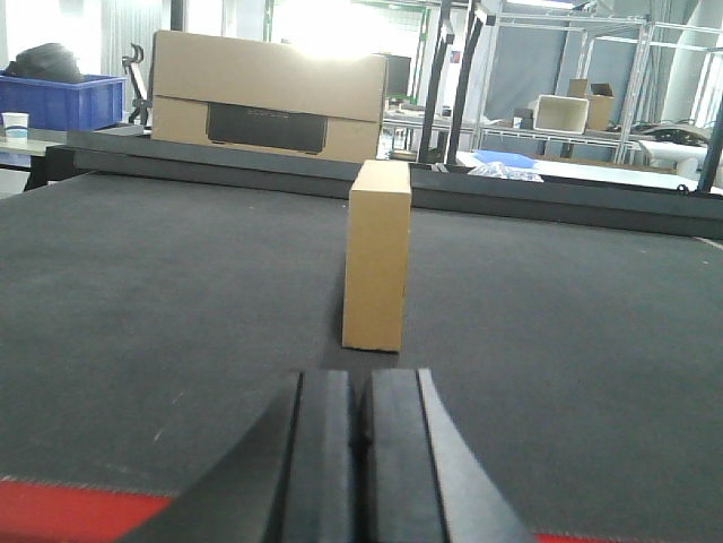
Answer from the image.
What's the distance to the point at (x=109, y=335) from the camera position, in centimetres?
47.9

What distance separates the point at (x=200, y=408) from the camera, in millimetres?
389

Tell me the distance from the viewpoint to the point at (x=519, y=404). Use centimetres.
43.9

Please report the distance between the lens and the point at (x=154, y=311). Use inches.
21.0

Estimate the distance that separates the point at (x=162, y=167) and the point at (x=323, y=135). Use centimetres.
32.6

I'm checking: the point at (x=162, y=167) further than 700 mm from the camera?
Yes

